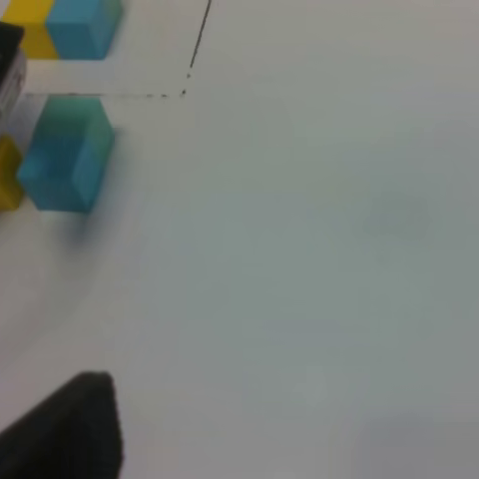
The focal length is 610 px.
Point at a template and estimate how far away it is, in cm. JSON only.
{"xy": [75, 22], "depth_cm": 50.9}
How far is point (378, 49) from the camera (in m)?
0.538
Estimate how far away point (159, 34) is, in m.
0.556
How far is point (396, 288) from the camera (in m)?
0.396
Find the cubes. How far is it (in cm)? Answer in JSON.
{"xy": [66, 161], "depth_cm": 42.3}
